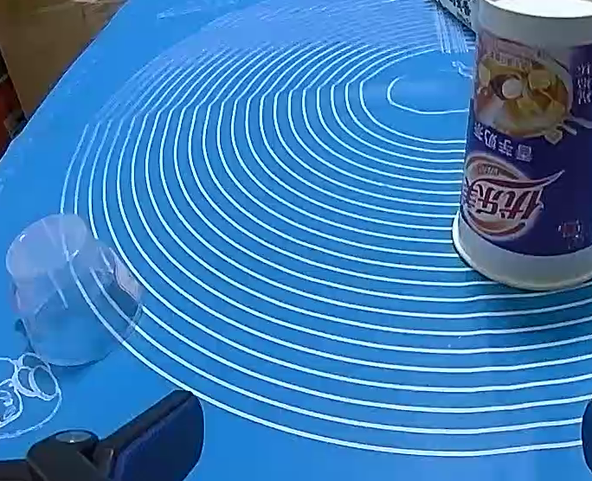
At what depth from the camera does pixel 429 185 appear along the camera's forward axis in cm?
34.1

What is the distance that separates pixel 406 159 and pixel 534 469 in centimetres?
20.2

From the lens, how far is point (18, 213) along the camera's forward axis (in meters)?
0.396

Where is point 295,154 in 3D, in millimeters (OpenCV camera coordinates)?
(-1, -51, 387)

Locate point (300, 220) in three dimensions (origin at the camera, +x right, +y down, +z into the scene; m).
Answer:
(0.002, -0.011, 0.339)

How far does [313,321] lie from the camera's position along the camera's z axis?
0.283 metres

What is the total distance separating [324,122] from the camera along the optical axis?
409 mm

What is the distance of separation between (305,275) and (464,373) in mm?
93

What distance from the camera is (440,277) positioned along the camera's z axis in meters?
0.289

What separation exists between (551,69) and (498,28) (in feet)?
0.080

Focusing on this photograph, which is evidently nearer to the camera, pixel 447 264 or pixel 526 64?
pixel 526 64

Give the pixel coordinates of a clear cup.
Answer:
[72, 288]

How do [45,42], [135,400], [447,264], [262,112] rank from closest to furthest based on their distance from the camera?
[135,400], [447,264], [262,112], [45,42]

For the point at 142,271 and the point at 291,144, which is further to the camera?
the point at 291,144

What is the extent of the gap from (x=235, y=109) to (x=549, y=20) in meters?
0.269

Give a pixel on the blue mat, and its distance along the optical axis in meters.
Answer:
(310,167), 0.373 meters

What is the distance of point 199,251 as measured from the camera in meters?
0.333

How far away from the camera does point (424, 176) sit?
0.347 m

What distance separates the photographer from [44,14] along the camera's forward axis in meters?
1.071
